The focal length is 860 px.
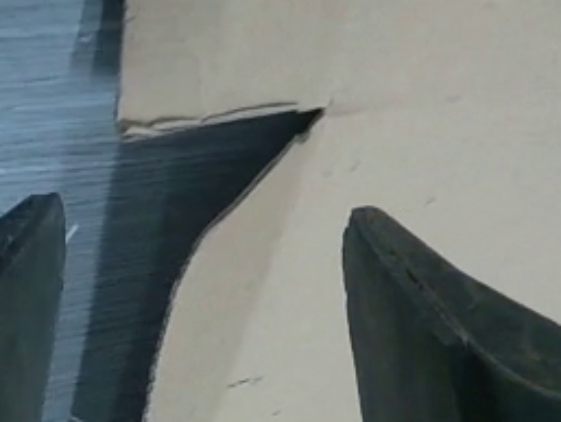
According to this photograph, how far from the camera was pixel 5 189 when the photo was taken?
0.190 m

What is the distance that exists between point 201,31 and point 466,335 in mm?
114

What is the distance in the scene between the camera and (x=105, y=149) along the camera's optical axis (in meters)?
0.197

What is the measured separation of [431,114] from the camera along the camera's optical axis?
0.814ft

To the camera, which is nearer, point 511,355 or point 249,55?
point 511,355

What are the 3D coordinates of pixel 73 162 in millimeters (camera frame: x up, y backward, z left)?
(11, -195, 48)

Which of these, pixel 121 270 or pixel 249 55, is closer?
pixel 249 55

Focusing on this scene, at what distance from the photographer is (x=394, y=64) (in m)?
0.226

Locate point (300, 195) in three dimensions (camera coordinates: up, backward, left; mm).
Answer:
(5, -243, -5)

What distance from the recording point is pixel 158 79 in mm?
189

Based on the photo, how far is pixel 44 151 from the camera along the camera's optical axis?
0.189 meters

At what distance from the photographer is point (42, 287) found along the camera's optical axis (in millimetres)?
132

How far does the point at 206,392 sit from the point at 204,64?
0.437 feet

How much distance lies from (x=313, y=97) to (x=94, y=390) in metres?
0.111

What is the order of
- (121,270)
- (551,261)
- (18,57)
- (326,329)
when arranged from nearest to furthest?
(18,57)
(121,270)
(326,329)
(551,261)

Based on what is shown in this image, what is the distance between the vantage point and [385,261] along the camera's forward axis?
11.7 centimetres

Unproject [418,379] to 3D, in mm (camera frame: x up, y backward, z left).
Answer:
(-19, -100, -15)

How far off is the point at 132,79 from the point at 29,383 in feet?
0.270

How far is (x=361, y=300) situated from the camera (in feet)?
0.440

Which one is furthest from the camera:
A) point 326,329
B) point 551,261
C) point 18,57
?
point 551,261

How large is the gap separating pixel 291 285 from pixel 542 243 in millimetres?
116

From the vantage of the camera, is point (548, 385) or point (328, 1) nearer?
point (548, 385)

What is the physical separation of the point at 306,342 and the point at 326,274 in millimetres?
33
